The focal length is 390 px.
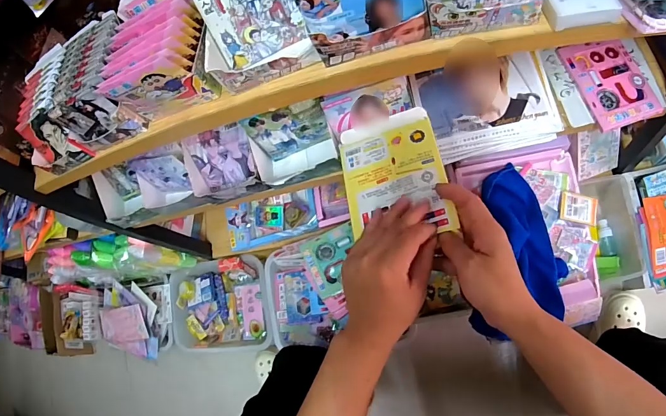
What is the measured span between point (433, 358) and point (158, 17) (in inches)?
29.14

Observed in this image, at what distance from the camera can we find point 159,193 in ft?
1.92

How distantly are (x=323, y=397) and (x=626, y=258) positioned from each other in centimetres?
71.1

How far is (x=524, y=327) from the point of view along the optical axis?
0.28 metres

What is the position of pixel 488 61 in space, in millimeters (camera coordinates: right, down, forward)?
(185, -181, 429)

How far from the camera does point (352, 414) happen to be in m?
0.31

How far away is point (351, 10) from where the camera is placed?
9.90 inches

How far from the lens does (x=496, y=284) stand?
0.950 ft

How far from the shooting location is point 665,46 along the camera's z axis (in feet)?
1.26

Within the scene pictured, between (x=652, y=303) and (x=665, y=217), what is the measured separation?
24.8 cm

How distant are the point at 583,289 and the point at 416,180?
343mm

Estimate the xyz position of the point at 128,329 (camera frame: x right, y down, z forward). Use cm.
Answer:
(-57.0, 32.5, 92.4)

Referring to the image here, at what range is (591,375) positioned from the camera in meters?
0.24

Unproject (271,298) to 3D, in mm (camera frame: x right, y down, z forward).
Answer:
(-138, 196, 833)

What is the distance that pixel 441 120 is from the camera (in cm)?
44.0

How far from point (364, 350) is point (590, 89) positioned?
42.2 centimetres

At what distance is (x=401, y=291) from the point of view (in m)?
0.32
